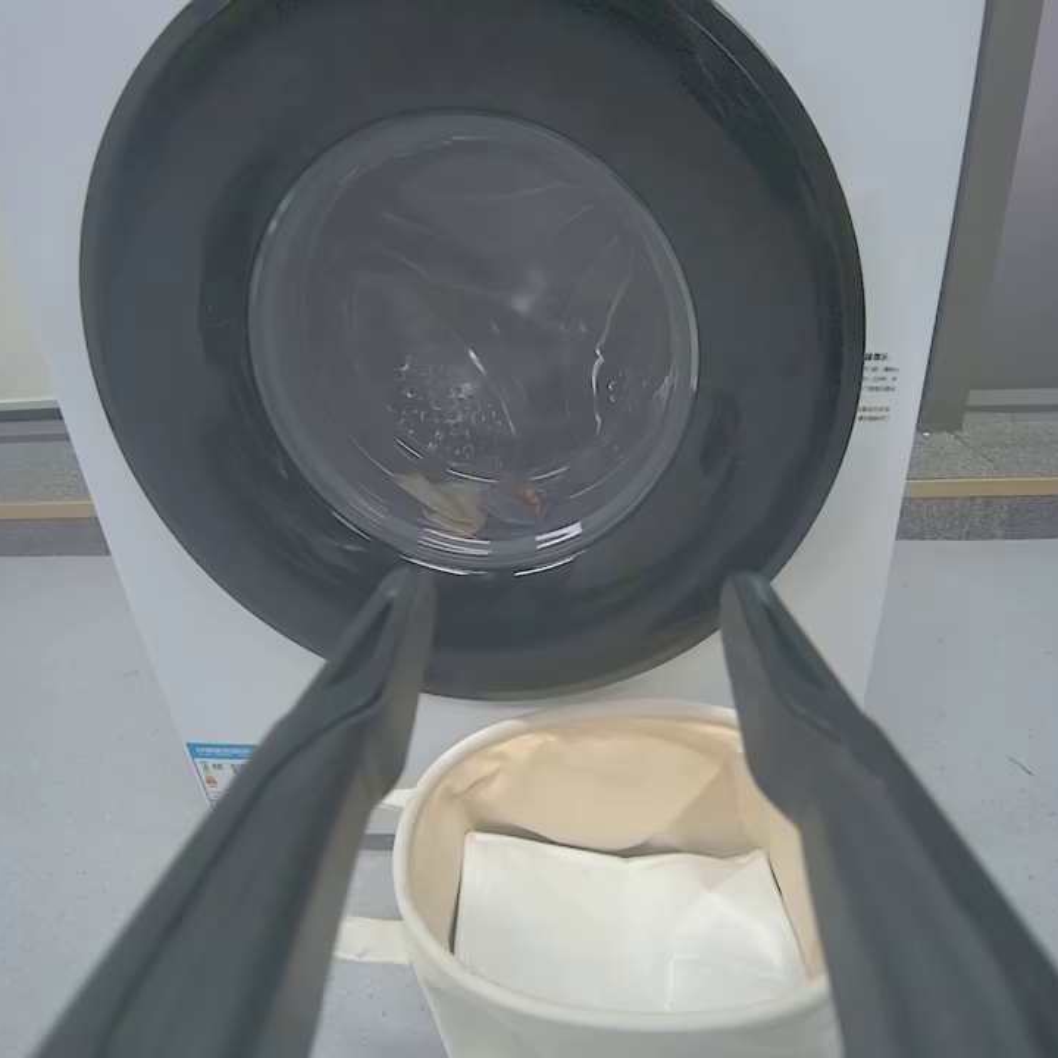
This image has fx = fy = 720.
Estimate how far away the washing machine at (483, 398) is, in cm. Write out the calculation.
Physical size ≈ 59.7 cm
Opposite edges: (59, 398), (919, 398)
Apparent size = 919 − 59 = 860 px
Distance = focal length × physical size ÷ apparent size = 720 × 59.7 ÷ 860 = 50.0 cm
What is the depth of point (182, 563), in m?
0.55
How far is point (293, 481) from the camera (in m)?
0.53
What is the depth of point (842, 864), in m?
0.07
